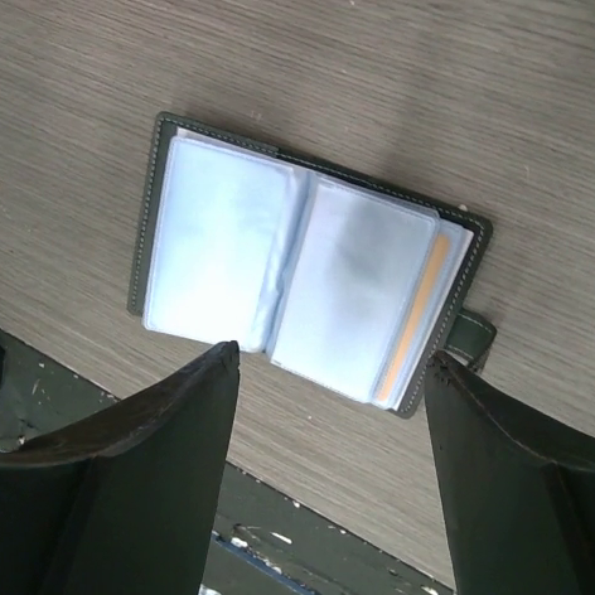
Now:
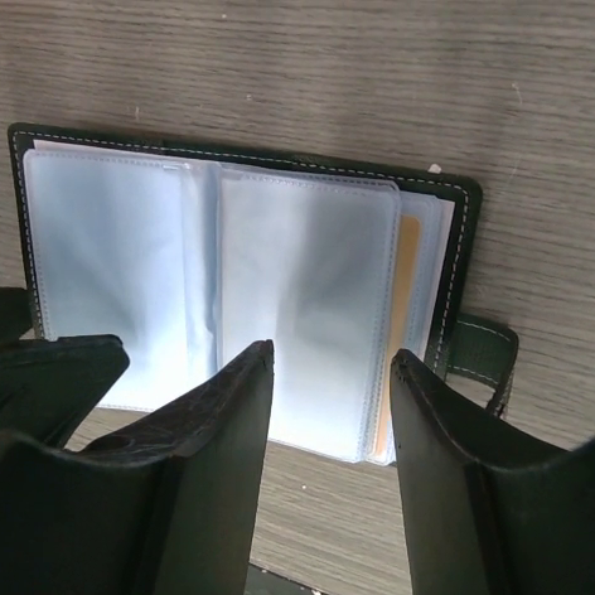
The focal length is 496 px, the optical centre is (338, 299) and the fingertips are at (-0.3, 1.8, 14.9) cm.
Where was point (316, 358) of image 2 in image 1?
[353, 324]
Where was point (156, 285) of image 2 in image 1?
[247, 251]
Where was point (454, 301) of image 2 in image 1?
[459, 301]
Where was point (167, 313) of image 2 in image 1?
[248, 272]
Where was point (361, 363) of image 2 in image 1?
[384, 335]
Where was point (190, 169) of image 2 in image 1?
[294, 173]
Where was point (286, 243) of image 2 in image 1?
[351, 238]
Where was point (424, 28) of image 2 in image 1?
[477, 117]
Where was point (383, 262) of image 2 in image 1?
[417, 265]
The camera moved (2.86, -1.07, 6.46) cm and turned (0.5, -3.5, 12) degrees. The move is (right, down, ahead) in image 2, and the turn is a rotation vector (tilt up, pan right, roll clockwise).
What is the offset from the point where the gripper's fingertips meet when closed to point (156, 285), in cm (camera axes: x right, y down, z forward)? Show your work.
Same point in image 1: (247, 251)
Lens distortion: small
Corrected for the turn = (247, 251) rotated by (-0.5, 3.5, -12) degrees = (270, 272)
Parallax in x = 270 - 156 = 114 px
Pixels from centre = 270 - 338 = -68 px
Depth = (focal length × move right - pixels from centre × move ahead) / parallax = (496 × 2.86 - (-68) × 6.46) / 114 = (1418.56 - (-439.28)) / 114 = 1857.84 / 114 = 16.3 cm
Right of the camera = (x - centre x) × depth / focal length = (156 - 338) × 16.3 / 496 = -6.0 cm
Down from the camera = (y - centre y) × depth / focal length = (285 - 299) × 16.3 / 496 = -0.5 cm
From the fingertips = (right, down, depth) - fingertips = (-6.0, -0.5, 16.3) - (-0.3, 1.8, 14.9) = (-5.7, -2.3, 1.4) cm
Between the fingers? no
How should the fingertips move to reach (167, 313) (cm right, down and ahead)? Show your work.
Same point in image 1: (248, 272)
Lens distortion: small
Corrected for the turn = (248, 272) rotated by (-0.5, 3.5, -12) degrees = (276, 293)
Parallax in x = 276 - 167 = 109 px
Pixels from centre = 276 - 338 = -62 px
Depth = (focal length × move right - pixels from centre × move ahead) / parallax = (496 × 2.86 - (-62) × 6.46) / 109 = (1418.56 - (-400.52)) / 109 = 1819.08 / 109 = 16.7 cm
Right of the camera = (x - centre x) × depth / focal length = (167 - 338) × 16.7 / 496 = -5.8 cm
Down from the camera = (y - centre y) × depth / focal length = (313 - 299) × 16.7 / 496 = 0.5 cm
From the fingertips = (right, down, depth) - fingertips = (-5.8, 0.5, 16.7) - (-0.3, 1.8, 14.9) = (-5.5, -1.3, 1.8) cm
Between the fingers? no
